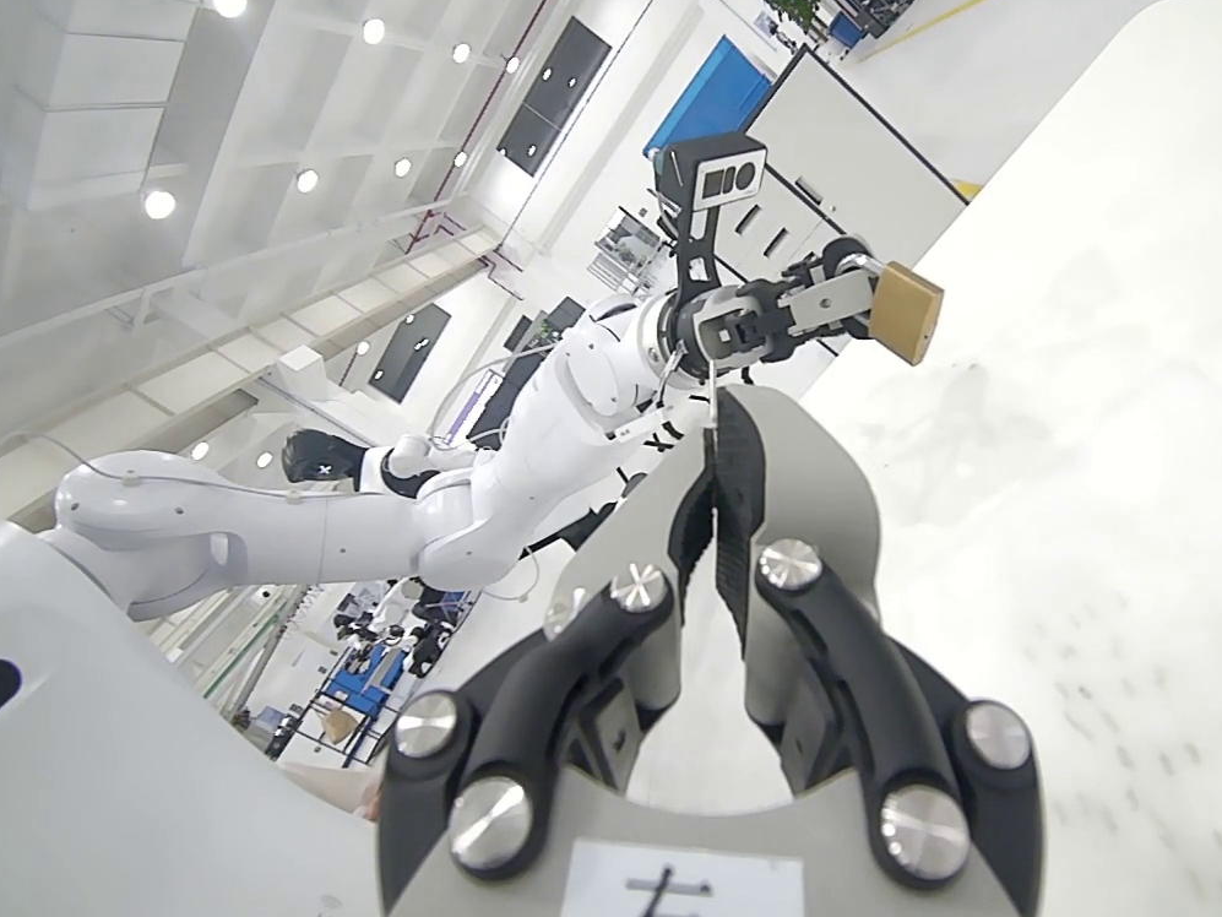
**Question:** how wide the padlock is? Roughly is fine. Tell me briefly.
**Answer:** About 34 mm.

